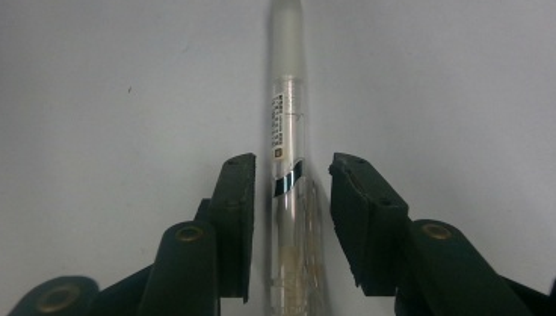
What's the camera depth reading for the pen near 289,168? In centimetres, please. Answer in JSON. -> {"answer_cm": 9}
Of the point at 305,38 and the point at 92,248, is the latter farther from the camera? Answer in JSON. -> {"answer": false}
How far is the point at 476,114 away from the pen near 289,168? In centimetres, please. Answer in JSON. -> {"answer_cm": 8}
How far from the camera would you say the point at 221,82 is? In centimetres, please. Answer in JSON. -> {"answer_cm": 13}
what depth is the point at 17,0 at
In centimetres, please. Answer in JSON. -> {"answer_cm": 15}
